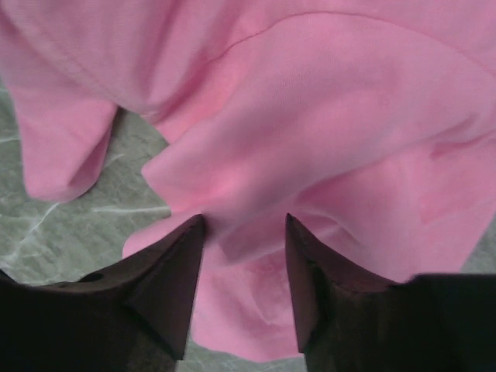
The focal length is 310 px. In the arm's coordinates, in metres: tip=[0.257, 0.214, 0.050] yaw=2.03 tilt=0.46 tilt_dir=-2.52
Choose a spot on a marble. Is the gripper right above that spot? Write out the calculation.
Marble: at (54, 242)
Going straight down, the gripper lands at: (243, 222)
Error right in the picture ≈ -0.139 m
Error up in the picture ≈ -0.047 m
Picture right, in the arm's axes = (cos(yaw), sin(yaw)) = (cos(2.03), sin(2.03)) = (-0.443, 0.896)
Picture up, in the arm's axes = (-sin(yaw), cos(yaw)) = (-0.896, -0.443)
Move = error right × picture right + error up × picture up = -0.139 × (-0.443, 0.896) + (-0.047) × (-0.896, -0.443) = (0.104, -0.104) m
Goal = tip + move = (0.257, 0.214) + (0.104, -0.104) = (0.361, 0.110) m
Length of the move = √(0.104² + (-0.104)²) = 0.147 m
Lined up (within 0.02 m)? 0.147 ≥ 0.02, so no
